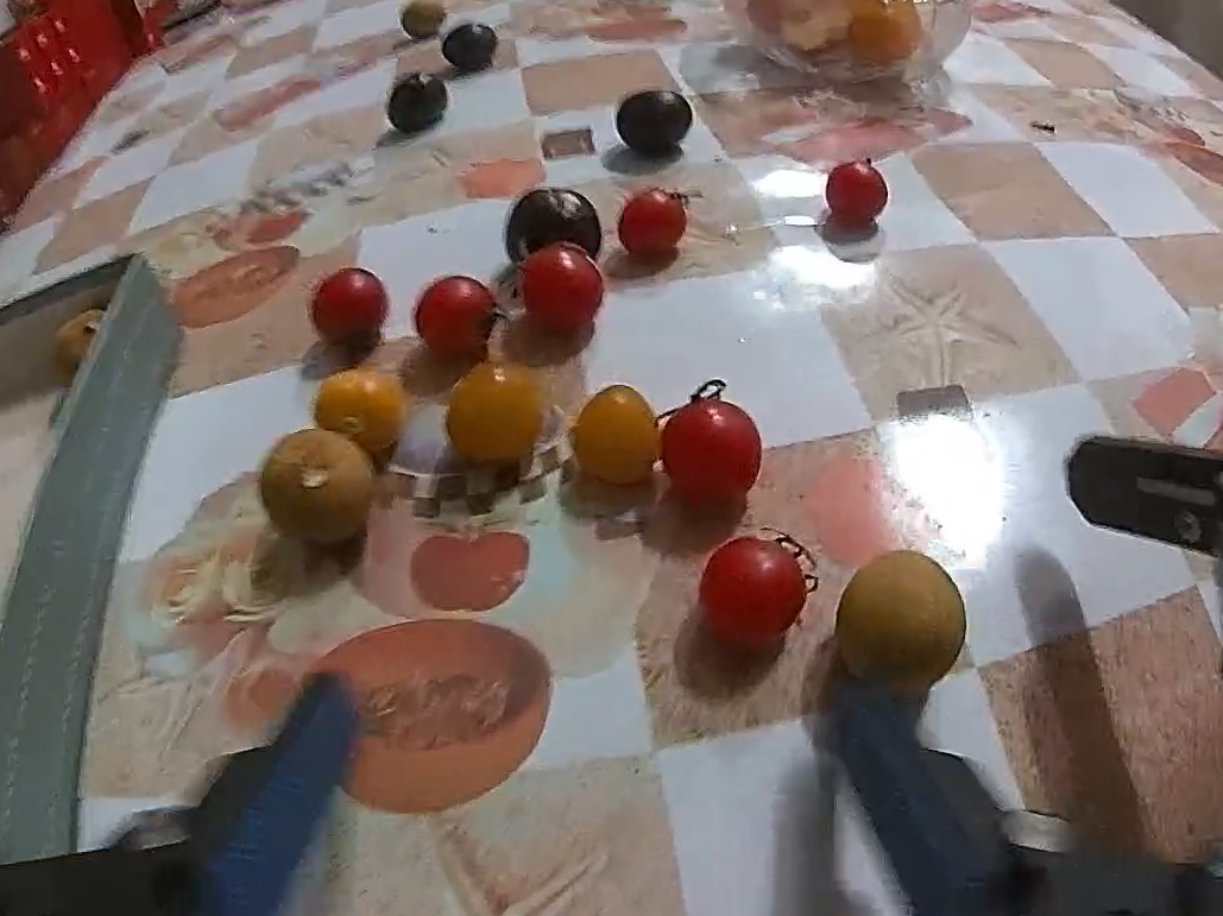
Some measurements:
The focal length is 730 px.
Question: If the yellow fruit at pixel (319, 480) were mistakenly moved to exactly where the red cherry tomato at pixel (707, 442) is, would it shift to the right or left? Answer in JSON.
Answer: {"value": "right"}

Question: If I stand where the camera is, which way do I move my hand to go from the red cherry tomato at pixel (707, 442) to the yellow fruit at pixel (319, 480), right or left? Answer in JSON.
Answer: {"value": "left"}

